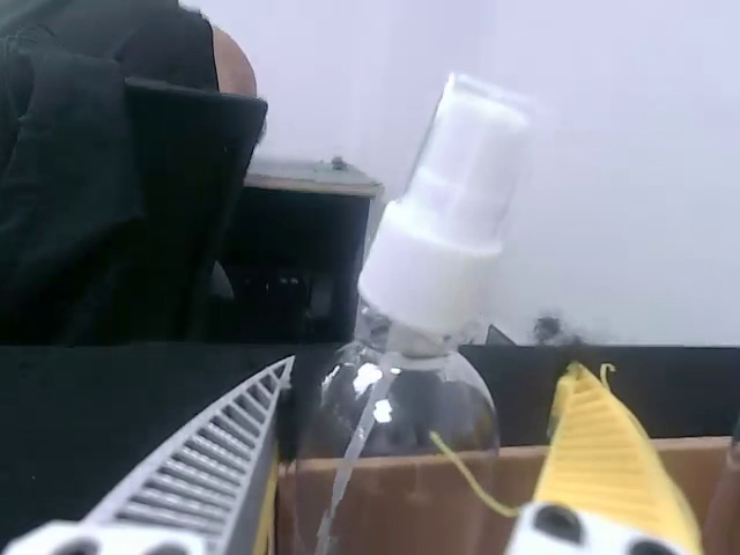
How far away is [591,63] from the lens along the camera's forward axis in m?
0.907

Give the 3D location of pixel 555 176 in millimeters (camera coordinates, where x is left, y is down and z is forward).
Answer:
(-375, -175, 994)

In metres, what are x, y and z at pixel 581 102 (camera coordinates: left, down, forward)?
(-0.396, -0.294, 0.931)

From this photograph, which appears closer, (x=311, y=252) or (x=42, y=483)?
(x=42, y=483)

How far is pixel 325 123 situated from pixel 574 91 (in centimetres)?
79.3

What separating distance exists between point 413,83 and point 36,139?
1.178 meters

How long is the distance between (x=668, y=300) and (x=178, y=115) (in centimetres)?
69.6

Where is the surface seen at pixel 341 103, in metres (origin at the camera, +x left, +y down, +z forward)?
(0.044, -0.488, 1.550)

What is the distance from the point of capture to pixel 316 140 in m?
1.584

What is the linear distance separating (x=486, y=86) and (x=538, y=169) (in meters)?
0.296

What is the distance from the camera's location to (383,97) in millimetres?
1510

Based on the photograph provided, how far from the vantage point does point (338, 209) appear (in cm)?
142.0

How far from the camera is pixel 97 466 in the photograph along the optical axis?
216 mm

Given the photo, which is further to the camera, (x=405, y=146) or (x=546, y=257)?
(x=405, y=146)

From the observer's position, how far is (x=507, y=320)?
115.0cm

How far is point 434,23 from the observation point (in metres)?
1.370

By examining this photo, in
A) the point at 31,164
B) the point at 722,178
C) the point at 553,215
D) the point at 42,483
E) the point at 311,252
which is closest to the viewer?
the point at 42,483

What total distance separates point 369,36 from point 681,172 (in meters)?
1.014

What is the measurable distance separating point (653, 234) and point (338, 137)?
100.2cm

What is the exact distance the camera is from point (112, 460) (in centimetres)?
22.0

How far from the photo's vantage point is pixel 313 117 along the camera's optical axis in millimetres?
1563

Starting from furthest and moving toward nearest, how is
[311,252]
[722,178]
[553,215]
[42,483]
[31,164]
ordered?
[311,252], [553,215], [722,178], [31,164], [42,483]

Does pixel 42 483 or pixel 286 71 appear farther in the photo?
pixel 286 71
